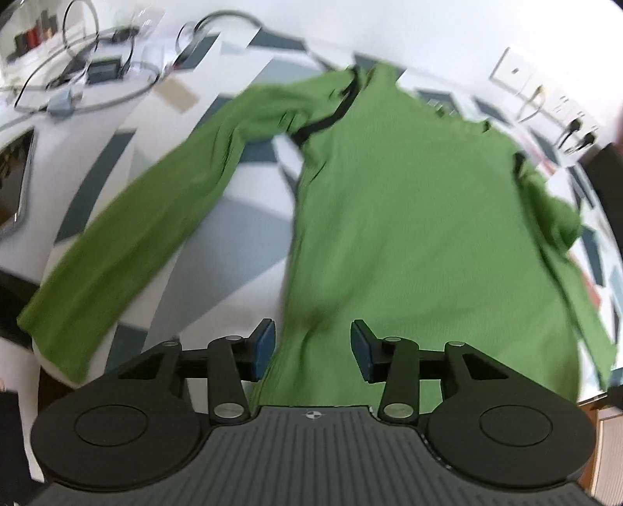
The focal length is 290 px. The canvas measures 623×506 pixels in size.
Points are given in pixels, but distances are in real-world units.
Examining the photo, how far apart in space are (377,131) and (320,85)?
97mm

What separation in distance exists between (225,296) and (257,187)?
4.15 inches

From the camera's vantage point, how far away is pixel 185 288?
0.207m

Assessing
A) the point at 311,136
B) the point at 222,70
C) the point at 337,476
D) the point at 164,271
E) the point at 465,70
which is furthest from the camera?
the point at 465,70

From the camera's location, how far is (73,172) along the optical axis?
212 millimetres

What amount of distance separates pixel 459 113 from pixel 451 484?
540 millimetres

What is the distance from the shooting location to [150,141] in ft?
0.845

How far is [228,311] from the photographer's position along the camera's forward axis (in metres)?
0.204

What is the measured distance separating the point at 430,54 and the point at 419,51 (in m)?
0.021

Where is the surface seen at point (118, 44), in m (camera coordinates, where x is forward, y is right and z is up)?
(0.355, -0.380, 0.422)

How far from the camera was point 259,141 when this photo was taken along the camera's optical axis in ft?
0.936

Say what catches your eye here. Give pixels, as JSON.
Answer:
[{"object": "green long-sleeved sweater", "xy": [409, 217]}]

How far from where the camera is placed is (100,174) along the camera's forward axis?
222 mm

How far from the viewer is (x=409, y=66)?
0.463m

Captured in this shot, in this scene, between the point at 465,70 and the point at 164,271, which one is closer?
the point at 164,271

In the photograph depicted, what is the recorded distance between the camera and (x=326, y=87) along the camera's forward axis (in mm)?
322

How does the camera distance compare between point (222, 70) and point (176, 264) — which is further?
point (222, 70)

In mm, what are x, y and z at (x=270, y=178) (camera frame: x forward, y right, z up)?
(264, -39, 76)
